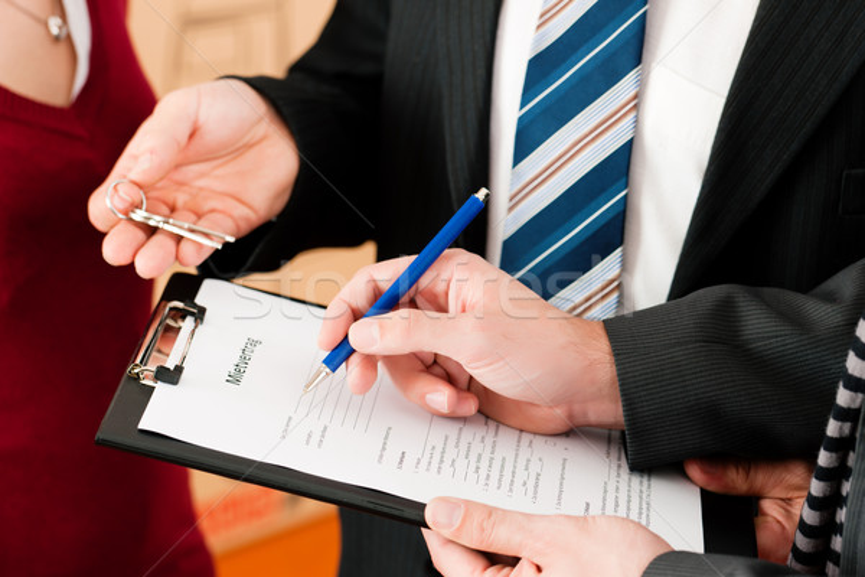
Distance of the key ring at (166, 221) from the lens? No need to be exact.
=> I'd estimate 64 centimetres.
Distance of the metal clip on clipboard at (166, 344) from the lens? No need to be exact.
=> I'd estimate 58 centimetres.
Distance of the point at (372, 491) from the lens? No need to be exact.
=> I'd estimate 54 centimetres.
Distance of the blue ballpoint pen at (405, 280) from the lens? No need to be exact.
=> I'd estimate 59 centimetres.
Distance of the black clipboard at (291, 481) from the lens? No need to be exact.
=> I'd estimate 54 centimetres.
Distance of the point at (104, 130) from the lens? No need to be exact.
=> I'd estimate 65 centimetres.
